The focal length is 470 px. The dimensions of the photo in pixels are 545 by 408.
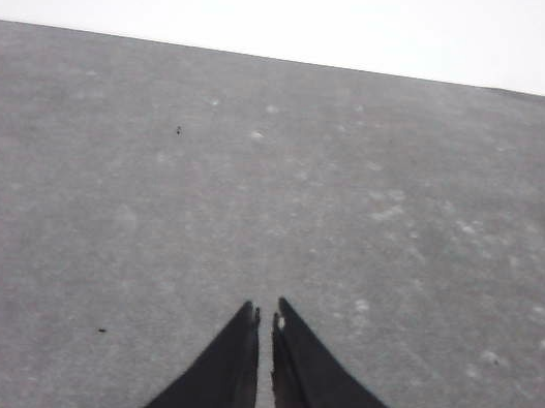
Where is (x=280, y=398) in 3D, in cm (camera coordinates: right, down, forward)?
(0.2, 4.2, 10.1)

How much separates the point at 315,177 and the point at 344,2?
1.154 ft

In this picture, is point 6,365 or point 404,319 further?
point 404,319

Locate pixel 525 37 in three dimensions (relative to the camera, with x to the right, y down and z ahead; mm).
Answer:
(368, -242, 691)

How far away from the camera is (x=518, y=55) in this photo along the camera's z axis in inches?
27.84

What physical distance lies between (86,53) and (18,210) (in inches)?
13.56

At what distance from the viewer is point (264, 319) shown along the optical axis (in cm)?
27.5

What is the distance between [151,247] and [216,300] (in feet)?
0.20

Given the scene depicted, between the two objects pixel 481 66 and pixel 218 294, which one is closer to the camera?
pixel 218 294

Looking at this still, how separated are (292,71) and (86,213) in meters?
0.42

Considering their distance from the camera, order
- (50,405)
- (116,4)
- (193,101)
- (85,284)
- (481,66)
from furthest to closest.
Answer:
(481,66) > (116,4) > (193,101) > (85,284) > (50,405)

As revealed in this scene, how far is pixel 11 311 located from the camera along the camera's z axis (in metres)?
0.25

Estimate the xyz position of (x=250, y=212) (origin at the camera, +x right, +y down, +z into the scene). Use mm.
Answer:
(-17, 6, 364)

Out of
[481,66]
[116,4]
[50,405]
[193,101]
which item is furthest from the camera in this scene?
[481,66]

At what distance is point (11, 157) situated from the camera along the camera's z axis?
0.37 m

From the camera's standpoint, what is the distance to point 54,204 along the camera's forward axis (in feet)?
1.09

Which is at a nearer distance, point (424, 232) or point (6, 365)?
point (6, 365)

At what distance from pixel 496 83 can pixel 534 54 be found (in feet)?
0.20

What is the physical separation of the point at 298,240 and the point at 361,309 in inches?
2.86

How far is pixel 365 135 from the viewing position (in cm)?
51.8

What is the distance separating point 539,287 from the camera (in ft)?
1.12

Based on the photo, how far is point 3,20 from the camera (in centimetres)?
65.5

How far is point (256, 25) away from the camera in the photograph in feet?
2.20
